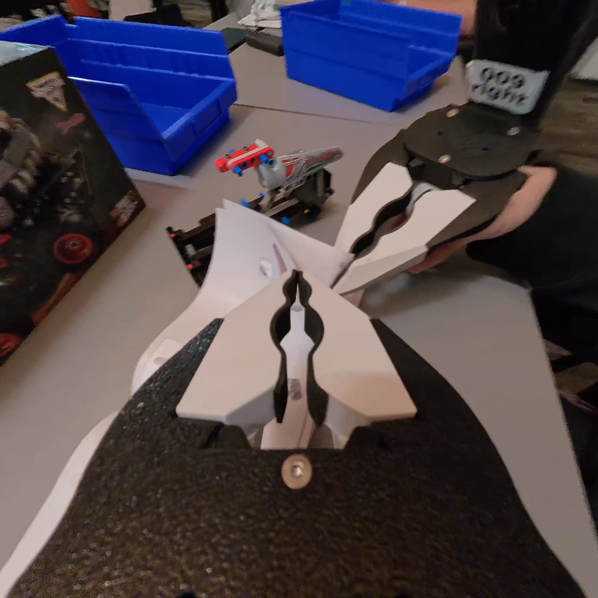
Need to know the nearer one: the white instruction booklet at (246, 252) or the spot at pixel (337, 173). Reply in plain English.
It's the white instruction booklet at (246, 252).
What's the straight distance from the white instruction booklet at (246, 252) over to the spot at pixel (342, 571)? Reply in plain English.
17.4 cm or so.
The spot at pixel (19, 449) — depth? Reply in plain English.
17.0 cm.
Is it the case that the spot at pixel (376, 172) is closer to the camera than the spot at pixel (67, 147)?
yes
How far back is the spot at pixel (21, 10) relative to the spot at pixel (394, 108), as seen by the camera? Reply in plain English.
Approximately 79.7 cm.
